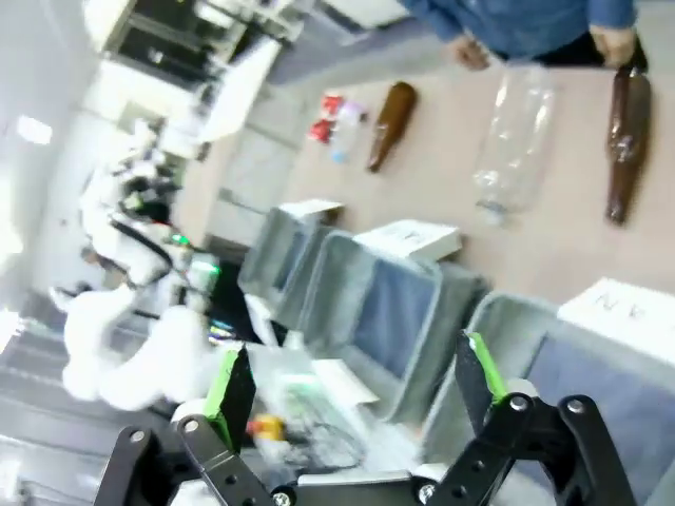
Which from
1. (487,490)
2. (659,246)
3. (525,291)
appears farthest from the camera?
(525,291)

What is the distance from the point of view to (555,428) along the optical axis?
0.084 metres

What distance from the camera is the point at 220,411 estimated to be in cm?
11.0

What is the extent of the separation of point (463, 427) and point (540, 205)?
31.6 cm

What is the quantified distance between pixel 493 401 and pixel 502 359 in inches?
12.45

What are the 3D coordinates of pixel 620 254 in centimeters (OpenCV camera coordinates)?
(33.1, -1.1, 35.2)

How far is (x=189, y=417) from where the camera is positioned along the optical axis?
9.9 centimetres

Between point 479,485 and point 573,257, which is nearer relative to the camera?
point 479,485

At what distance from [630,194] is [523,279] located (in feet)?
0.611

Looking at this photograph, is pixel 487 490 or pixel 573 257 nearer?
pixel 487 490

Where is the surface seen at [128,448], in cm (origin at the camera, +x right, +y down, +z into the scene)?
(-5.5, 4.9, 8.5)

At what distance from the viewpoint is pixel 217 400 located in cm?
11.4

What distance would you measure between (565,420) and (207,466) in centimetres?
9.2

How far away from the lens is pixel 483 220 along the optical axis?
0.574 m

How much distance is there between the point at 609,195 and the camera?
0.368m

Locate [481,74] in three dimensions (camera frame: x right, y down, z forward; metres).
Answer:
(0.284, -0.361, 0.630)

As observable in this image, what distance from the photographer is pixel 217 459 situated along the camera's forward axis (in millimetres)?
84

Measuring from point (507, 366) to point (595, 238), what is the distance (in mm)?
191

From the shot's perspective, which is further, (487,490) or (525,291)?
(525,291)

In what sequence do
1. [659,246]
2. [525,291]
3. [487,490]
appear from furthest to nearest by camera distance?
[525,291], [659,246], [487,490]

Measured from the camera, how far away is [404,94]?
2.418ft

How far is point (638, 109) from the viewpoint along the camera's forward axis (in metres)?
0.333

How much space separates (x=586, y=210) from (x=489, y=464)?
0.457 metres
